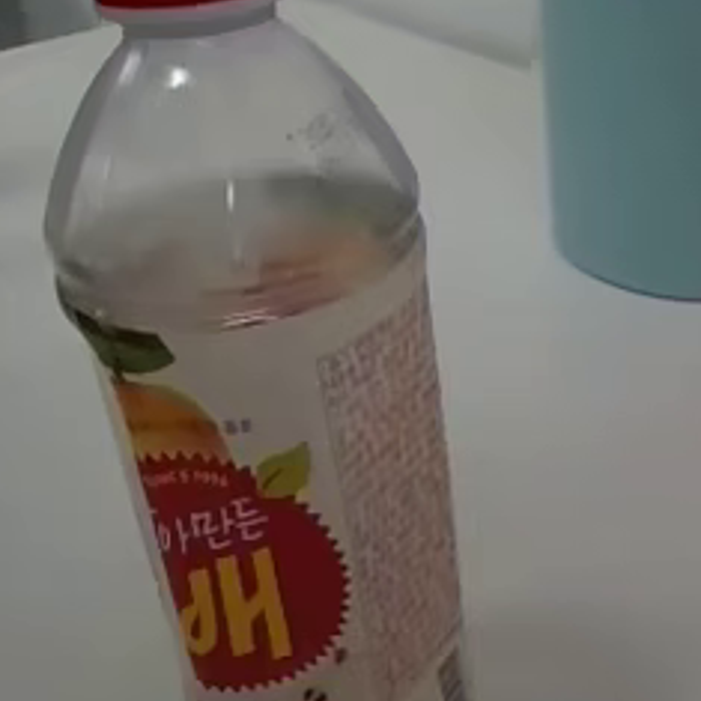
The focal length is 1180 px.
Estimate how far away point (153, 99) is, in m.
0.189
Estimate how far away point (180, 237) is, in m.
0.190
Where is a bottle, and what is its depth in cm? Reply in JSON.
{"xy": [246, 269], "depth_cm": 19.2}
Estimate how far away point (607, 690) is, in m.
0.306
